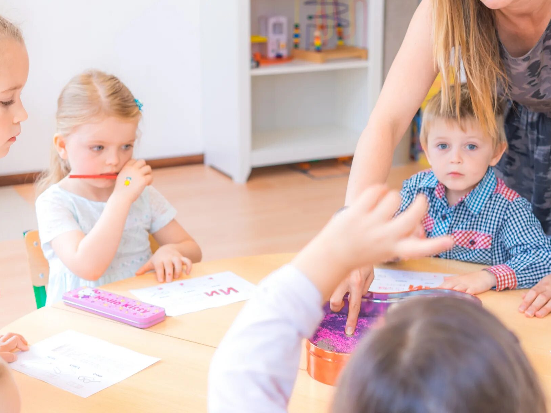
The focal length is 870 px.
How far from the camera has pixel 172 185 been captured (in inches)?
174

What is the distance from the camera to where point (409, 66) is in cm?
168

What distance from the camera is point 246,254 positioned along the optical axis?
3583 millimetres

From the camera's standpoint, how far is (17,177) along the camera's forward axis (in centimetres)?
441

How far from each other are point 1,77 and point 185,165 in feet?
11.1

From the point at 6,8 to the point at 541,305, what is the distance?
3.33 metres

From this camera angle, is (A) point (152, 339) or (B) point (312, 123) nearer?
(A) point (152, 339)

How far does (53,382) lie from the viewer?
4.19ft

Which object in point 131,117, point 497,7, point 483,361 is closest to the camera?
point 483,361

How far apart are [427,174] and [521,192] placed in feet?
0.74

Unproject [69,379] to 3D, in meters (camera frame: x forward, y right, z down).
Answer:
(1.28, -0.29, 0.25)

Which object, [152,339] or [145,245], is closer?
[152,339]

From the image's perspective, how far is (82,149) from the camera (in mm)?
1888

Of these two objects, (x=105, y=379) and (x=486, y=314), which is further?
(x=105, y=379)

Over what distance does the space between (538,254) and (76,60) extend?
10.4 feet

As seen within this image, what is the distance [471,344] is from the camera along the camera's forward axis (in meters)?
0.61

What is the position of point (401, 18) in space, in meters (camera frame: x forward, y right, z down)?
(4.60, 0.68, -1.01)

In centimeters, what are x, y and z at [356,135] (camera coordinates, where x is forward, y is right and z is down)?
(486, 45, -40)

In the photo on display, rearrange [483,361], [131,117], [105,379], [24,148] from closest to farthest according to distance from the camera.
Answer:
[483,361]
[105,379]
[131,117]
[24,148]

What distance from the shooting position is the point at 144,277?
1686 millimetres

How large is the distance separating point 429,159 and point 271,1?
2965 mm

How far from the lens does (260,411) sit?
0.70m

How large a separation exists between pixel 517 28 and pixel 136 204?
2.95 ft
